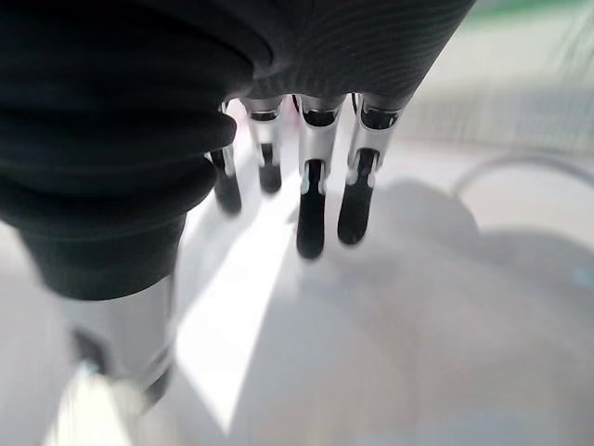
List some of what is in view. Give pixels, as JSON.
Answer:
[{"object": "bare floor", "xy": [390, 307]}]

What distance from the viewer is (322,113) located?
4.12 inches

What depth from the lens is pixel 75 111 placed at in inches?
1.62

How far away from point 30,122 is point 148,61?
0.060 ft

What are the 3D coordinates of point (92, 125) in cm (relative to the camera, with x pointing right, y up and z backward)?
(-3.0, 1.5, -4.2)

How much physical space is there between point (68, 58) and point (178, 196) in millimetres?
27

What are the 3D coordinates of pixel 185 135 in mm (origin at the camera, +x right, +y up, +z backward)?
(-20, 16, -52)

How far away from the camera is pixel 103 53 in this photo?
0.128 ft

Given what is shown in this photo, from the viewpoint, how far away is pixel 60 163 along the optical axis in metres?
0.042

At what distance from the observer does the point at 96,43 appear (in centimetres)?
3.8

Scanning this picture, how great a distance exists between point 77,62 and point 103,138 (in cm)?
1.0

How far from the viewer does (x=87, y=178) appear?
0.151ft

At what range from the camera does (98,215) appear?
0.048 m

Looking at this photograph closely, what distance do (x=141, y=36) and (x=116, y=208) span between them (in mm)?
27

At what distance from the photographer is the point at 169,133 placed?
5.0cm
